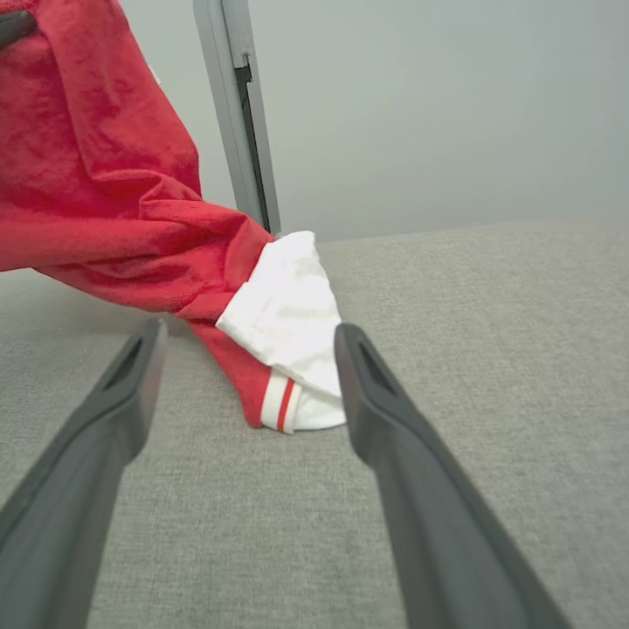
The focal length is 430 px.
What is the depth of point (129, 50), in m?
0.253
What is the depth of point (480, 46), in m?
0.506
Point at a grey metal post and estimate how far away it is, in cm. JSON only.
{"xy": [235, 105], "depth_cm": 59.6}
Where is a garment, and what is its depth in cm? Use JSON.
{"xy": [72, 176], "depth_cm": 25.4}
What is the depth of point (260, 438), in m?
0.212
